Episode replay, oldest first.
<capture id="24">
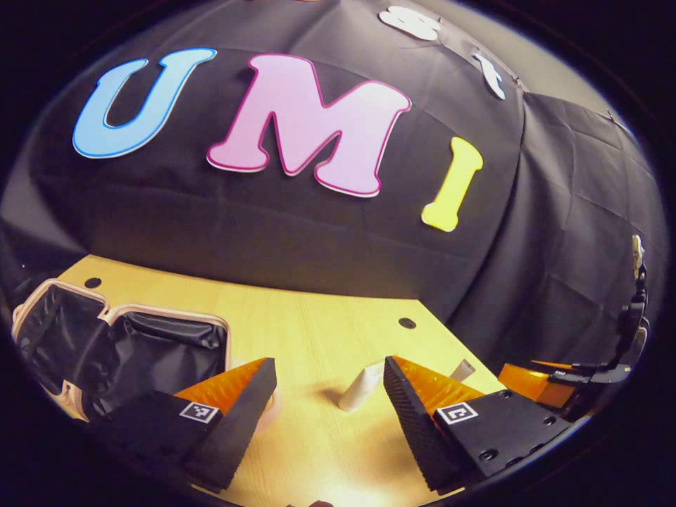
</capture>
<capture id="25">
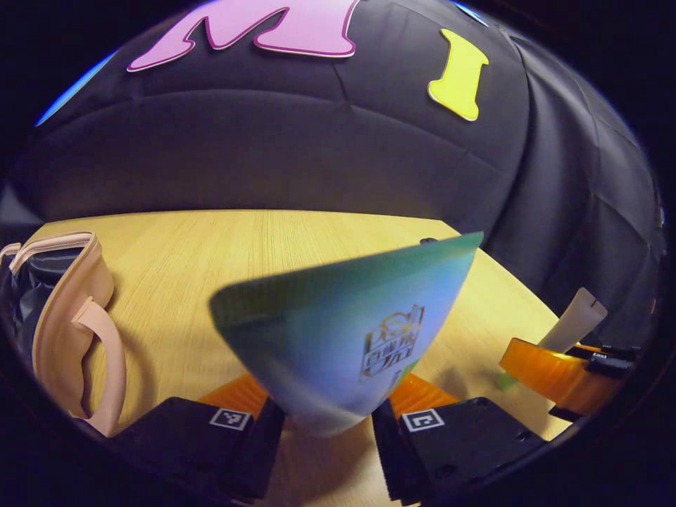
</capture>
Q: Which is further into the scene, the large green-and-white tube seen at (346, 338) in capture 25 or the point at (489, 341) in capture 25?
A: point at (489, 341) in capture 25
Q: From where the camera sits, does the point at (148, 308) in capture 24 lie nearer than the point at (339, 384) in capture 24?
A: Yes
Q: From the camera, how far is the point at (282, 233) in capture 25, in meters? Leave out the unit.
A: 0.344
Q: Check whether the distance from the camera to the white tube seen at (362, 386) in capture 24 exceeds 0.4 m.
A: No
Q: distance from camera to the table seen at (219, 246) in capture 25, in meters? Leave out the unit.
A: 0.279
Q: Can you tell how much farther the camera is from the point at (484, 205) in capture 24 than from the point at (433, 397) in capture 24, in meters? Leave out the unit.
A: 0.509
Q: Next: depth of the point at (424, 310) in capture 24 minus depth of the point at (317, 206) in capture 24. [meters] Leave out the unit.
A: 0.247
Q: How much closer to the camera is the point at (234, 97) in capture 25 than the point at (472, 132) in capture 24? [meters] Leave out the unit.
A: 0.218
